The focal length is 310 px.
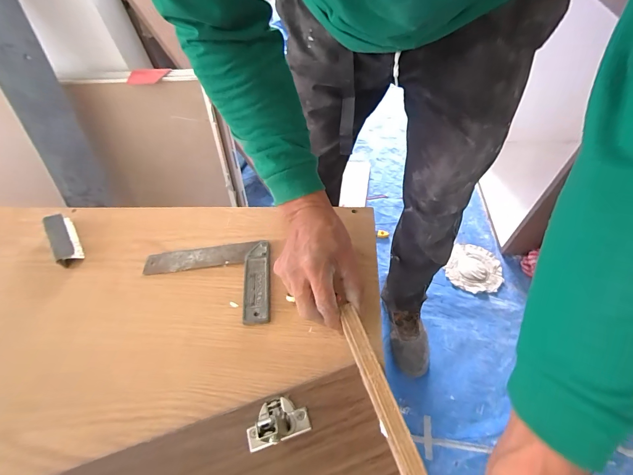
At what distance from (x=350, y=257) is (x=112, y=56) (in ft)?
3.202

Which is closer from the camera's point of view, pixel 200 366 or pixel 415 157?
pixel 200 366

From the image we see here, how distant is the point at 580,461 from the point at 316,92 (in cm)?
55.5

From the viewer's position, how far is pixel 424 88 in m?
0.506

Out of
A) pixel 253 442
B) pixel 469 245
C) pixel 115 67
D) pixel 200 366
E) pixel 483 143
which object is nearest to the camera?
pixel 253 442

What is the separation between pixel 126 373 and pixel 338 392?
0.258 metres

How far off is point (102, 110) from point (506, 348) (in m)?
1.394

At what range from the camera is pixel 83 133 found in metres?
0.889

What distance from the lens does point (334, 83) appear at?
53.2cm

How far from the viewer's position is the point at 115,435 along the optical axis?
339mm

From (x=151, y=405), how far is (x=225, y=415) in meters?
0.097

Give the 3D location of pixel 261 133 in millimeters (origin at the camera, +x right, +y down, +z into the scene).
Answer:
(-65, -121, 364)

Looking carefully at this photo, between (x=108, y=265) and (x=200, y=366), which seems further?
(x=108, y=265)

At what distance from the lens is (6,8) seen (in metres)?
0.710

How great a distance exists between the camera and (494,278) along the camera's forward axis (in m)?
1.087

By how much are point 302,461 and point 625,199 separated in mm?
325

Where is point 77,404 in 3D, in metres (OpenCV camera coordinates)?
(-0.274, 0.192, 0.359)

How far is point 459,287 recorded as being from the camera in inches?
42.55

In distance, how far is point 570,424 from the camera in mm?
189

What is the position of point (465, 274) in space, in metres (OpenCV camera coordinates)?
(0.525, 0.130, 1.102)

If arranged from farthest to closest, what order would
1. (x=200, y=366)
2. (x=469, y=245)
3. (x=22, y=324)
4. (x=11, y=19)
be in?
1. (x=469, y=245)
2. (x=11, y=19)
3. (x=22, y=324)
4. (x=200, y=366)

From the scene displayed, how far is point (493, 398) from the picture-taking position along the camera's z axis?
872 millimetres

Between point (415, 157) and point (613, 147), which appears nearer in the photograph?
point (613, 147)
